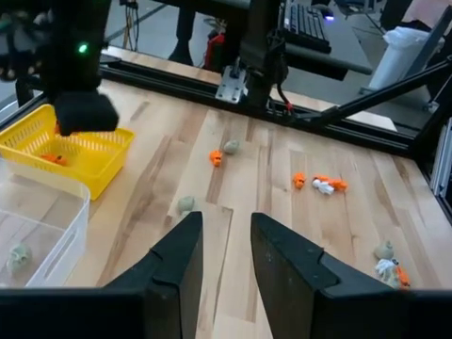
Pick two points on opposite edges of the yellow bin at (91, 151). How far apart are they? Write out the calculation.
Physical span: about 15.4 cm
Opposite edges: (18, 121), (119, 169)
Apparent span = sqrt((119 - 18)^2 + (169 - 121)^2) = 112 px
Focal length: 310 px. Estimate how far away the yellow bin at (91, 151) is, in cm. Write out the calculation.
Depth = focal length * physical span / apparent span = 310 * 15.4 / 112 = 42.6 cm
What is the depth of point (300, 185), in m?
0.50
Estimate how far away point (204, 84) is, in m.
0.70
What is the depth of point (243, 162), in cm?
53.2
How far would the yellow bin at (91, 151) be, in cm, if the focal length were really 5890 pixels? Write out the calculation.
Depth = focal length * physical span / apparent span = 5890 * 15.4 / 112 = 809.9 cm
